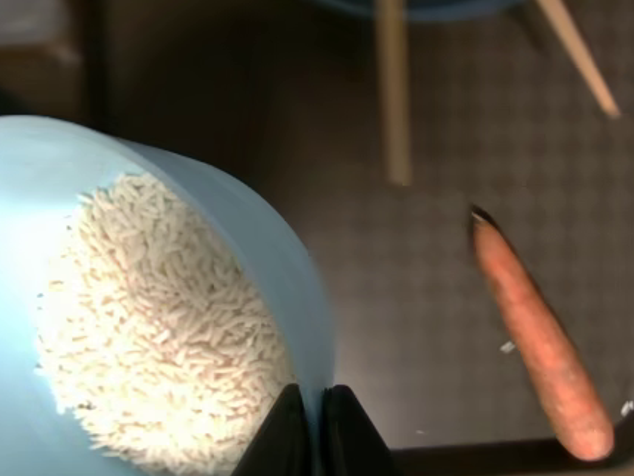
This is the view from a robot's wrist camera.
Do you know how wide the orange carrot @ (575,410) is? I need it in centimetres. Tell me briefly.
Edge to edge, the orange carrot @ (575,410) spans 2.2 centimetres.
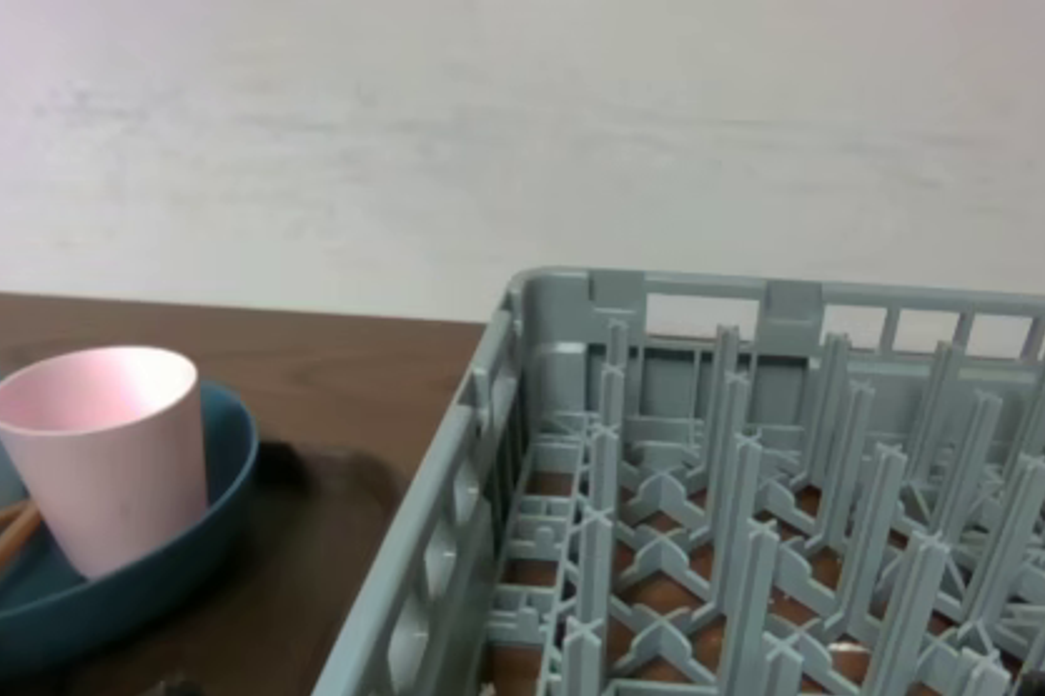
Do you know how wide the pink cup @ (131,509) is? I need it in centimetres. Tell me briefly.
Edge to edge, the pink cup @ (131,509) spans 6.9 centimetres.
